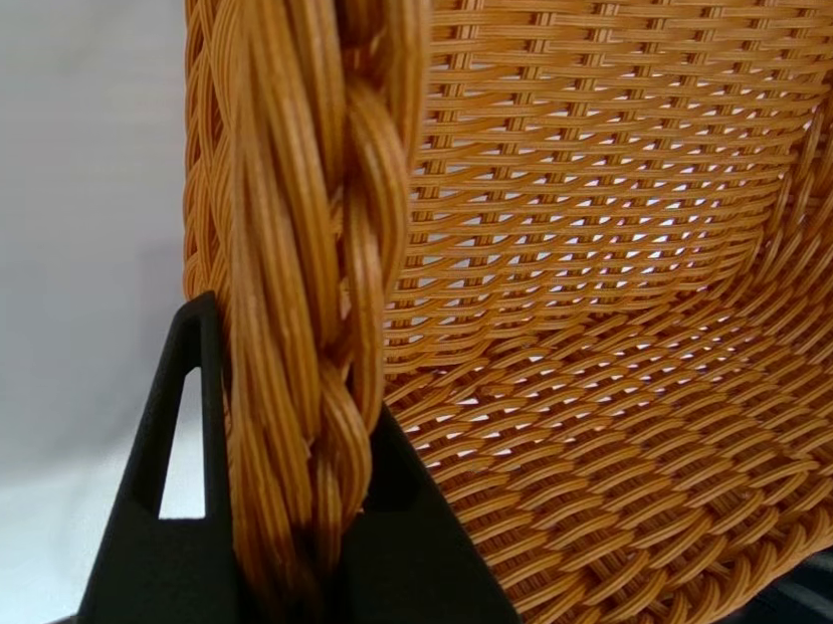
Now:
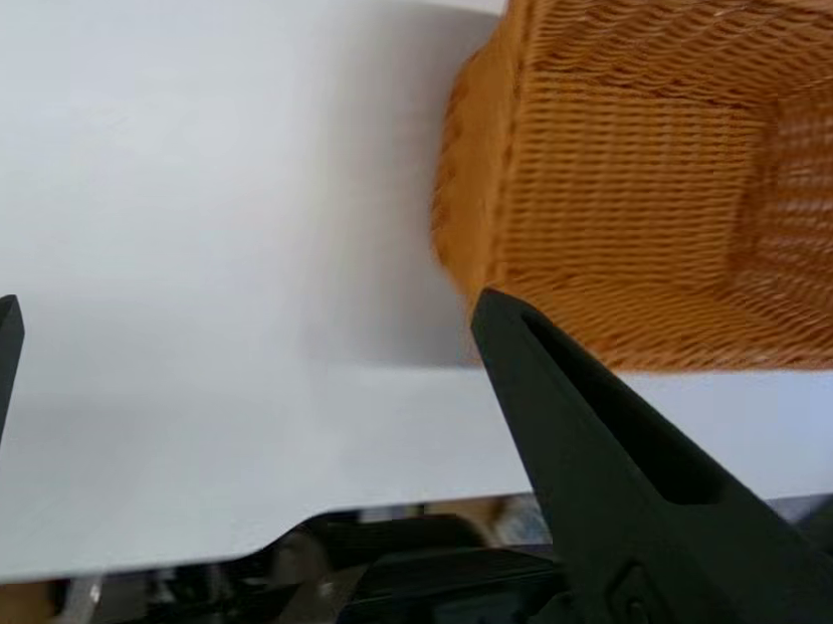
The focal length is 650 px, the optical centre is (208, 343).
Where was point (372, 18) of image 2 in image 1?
out of view
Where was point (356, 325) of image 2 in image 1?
[4, 415]
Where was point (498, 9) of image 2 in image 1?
out of view
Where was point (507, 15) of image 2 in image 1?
out of view
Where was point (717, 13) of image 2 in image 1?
out of view
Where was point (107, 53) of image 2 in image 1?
out of view
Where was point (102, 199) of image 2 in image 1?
out of view
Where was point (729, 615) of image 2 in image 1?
on the gripper
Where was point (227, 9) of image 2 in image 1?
out of view
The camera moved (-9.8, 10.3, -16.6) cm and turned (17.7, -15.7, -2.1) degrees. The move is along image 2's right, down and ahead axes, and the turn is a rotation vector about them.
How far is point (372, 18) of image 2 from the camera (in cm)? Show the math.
In image 1: out of view, so can't triangulate
Depth ≈ 35.1 cm
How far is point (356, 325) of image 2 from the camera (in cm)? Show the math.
In image 1: (4, 415)
Lens distortion: small
Without the rotation = (4, 415) rotated by (-17.7, 15.7, 2.1) degrees = (174, 620)
Shift in y = 620 - 325 = 295 px
Pixels from centre = 620 - 343 = 277 px
Depth = (focal length · move down - pixels from centre · move ahead) / shift = (650 · 10.3 - 277 · (-16.6)) / 295 = (6695 - (-4598.2)) / 295 = 11293.2 / 295 = 38.3 cm
